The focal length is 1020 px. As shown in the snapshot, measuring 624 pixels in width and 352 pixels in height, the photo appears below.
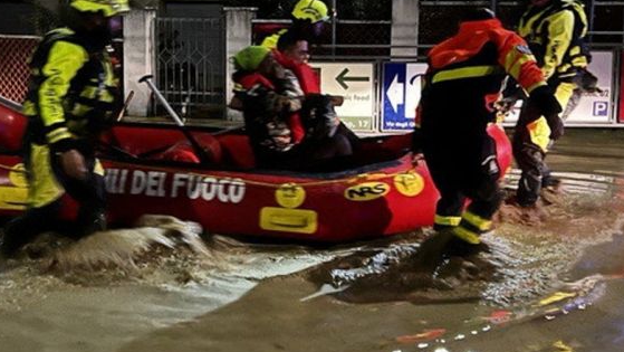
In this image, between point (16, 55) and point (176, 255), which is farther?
point (16, 55)

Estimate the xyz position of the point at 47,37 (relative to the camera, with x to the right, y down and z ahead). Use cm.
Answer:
(-153, -80, 583)

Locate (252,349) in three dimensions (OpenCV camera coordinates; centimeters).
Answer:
(-29, 84, 499)

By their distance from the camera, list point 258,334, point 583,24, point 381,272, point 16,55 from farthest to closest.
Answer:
point 16,55
point 583,24
point 381,272
point 258,334

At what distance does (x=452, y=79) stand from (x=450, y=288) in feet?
4.05

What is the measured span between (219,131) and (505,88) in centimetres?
223

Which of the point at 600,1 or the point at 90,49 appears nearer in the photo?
the point at 90,49

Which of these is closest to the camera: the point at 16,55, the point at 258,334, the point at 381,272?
the point at 258,334

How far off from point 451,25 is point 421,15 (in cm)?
42

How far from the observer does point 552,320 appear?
5457 millimetres

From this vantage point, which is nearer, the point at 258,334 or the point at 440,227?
the point at 258,334

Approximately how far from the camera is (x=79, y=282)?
591 centimetres

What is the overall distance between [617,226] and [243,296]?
320 cm

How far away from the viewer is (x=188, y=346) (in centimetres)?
499

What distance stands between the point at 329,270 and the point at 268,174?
2.56ft

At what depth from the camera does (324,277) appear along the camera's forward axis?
611cm

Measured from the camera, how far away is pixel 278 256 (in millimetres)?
6523

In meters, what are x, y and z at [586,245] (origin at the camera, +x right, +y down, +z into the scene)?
(1.83, 0.46, 7.00)

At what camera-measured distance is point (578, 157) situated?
10.7 meters

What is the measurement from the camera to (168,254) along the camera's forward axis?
6.29m

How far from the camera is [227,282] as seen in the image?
5987 mm

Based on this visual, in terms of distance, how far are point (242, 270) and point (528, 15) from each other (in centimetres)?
331

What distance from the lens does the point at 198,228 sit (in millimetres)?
6533
